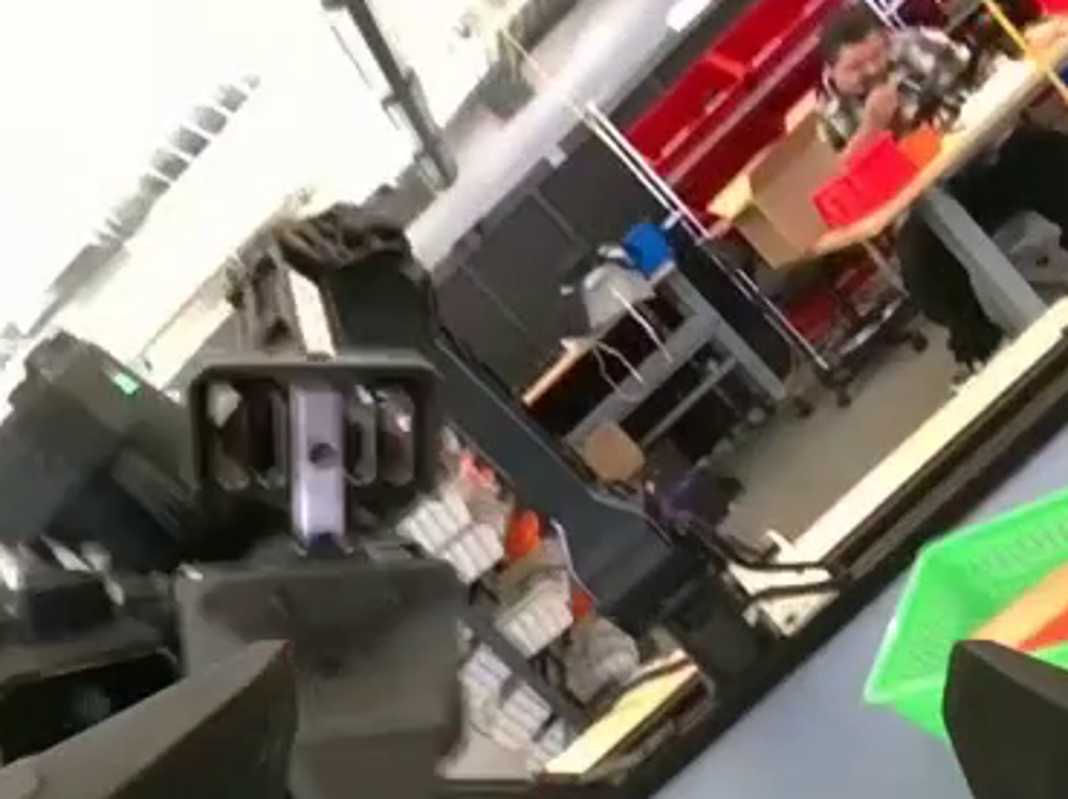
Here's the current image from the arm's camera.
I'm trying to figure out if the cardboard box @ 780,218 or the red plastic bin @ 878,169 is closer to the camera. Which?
The red plastic bin, it seems.
